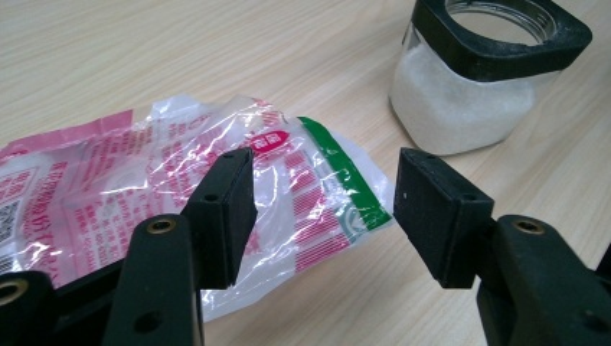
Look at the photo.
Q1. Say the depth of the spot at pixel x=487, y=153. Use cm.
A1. About 21.7 centimeters.

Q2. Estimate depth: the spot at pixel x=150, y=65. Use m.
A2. Depth: 0.265 meters.

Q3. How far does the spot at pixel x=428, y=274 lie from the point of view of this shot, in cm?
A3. Maybe 16.8 centimeters.

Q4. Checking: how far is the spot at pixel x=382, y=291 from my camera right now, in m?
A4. It's 0.162 meters away.

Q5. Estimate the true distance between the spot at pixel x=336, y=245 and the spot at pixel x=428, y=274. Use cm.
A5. roughly 6.4 centimeters

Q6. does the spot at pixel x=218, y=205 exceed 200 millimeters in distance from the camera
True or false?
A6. False.

